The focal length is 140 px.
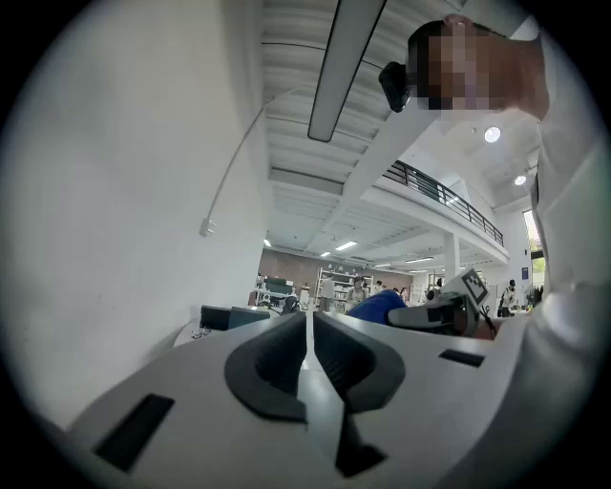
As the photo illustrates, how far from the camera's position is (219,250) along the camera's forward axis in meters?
0.970

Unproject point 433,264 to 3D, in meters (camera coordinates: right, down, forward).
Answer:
(4.421, 0.740, 3.963)

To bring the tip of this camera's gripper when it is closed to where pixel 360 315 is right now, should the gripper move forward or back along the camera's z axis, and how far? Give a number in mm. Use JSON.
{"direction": "forward", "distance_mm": 81}

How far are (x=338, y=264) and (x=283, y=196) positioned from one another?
10.423ft

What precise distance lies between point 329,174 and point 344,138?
2.031 feet

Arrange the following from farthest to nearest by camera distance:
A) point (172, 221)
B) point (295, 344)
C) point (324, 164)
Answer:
point (324, 164) > point (172, 221) > point (295, 344)

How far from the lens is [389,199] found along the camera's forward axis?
6.397 ft

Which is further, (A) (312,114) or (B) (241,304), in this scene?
(B) (241,304)

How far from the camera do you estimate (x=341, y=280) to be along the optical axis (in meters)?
4.795

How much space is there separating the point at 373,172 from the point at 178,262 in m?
1.791

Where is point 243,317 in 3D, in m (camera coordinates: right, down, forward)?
(-0.356, 0.437, 0.748)

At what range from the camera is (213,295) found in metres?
0.961

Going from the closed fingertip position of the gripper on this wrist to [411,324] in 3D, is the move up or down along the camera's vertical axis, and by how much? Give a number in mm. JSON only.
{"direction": "down", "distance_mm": 54}

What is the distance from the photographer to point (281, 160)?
175.8 cm

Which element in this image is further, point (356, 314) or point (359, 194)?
point (359, 194)

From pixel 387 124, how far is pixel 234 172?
1335 mm

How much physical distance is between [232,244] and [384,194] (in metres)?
2.115

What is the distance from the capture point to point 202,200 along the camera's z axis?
668mm

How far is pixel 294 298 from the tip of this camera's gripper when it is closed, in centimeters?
198.3

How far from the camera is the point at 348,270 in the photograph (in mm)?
4857

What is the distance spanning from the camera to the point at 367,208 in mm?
2498

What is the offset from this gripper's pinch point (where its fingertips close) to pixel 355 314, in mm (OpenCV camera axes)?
(68, 55, 87)

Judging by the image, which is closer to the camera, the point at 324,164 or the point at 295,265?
the point at 324,164

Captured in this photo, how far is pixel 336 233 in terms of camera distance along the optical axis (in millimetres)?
3897

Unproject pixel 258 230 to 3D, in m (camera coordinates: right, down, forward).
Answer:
(-0.680, -0.174, 2.032)

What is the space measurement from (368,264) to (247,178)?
178.31 inches

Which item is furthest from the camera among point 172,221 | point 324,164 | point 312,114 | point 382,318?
point 324,164
